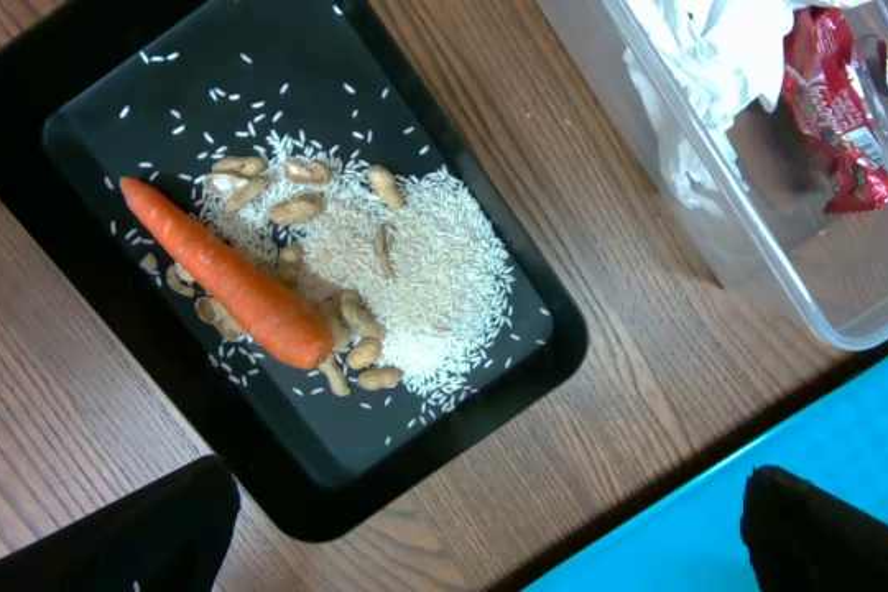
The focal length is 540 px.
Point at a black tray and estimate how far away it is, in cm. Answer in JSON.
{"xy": [319, 499], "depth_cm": 30.3}
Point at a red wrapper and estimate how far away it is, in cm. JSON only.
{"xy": [821, 87], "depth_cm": 25.3}
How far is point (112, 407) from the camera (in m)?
0.296
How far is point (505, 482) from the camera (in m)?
0.318
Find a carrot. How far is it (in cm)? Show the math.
Location: (272, 313)
Endpoints: (127, 203), (323, 355)
Size in the image = √((323 − 127)² + (355 − 203)²) = 248 px
Real size ≈ 12.6 cm
Distance = focal length × real size / size in the image = 540 × 12.6 / 248 = 27.4 cm
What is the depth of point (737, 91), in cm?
25.9
